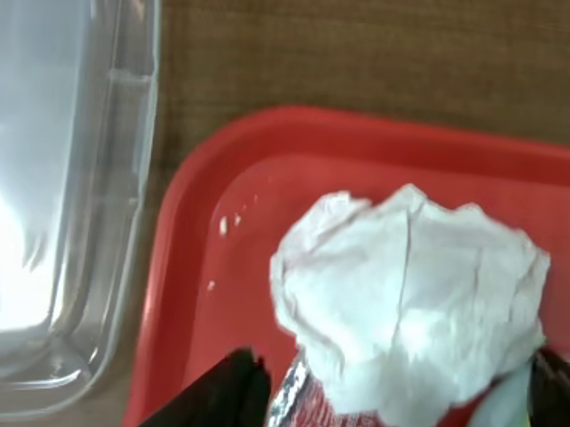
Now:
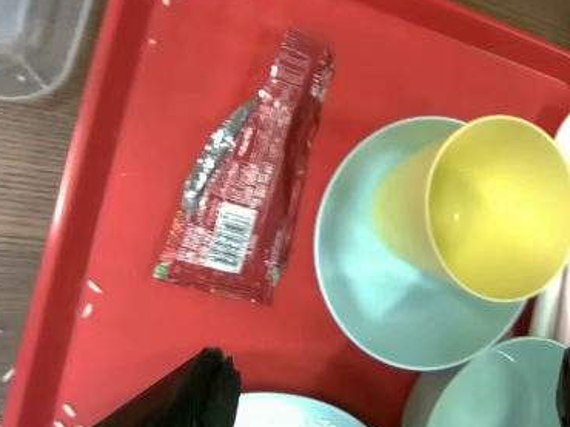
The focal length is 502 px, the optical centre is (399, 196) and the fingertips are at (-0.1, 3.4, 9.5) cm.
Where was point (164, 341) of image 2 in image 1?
out of view
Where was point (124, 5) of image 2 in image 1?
[172, 245]
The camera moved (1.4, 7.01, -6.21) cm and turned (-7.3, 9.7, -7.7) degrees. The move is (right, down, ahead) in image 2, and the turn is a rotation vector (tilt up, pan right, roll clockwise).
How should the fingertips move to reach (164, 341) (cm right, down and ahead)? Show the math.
In image 1: out of view, so can't triangulate
Estimated depth ≈ 23.3 cm
Right of the camera = (x - centre x) * depth / focal length = (164 - 399) * 23.3 / 502 = -10.9 cm
Down from the camera = (y - centre y) * depth / focal length = (341 - 196) * 23.3 / 502 = 6.7 cm
From the fingertips = (right, down, depth) - fingertips = (-10.9, 6.7, 23.3) - (-0.1, 3.4, 9.5) = (-10.8, 3.3, 13.8) cm
Is that point where the fingertips would close? no
